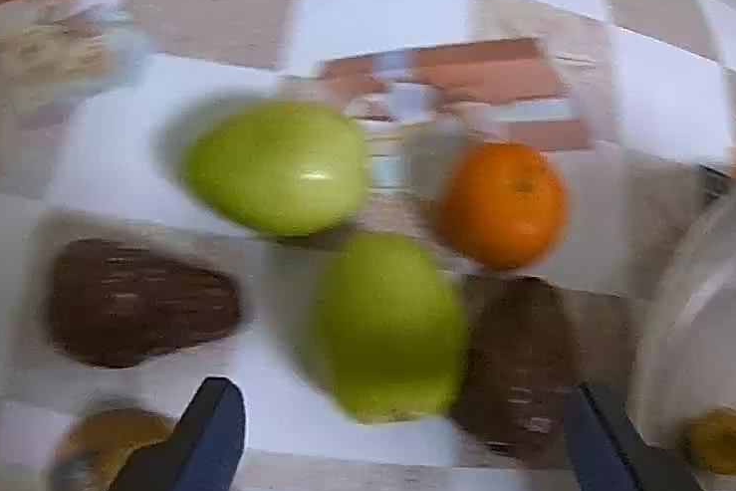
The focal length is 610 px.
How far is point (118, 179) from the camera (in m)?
0.18
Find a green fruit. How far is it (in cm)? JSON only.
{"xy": [280, 165], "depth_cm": 15.6}
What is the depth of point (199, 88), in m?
0.19
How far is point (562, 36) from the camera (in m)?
0.24
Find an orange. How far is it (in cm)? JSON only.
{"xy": [501, 214], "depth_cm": 17.4}
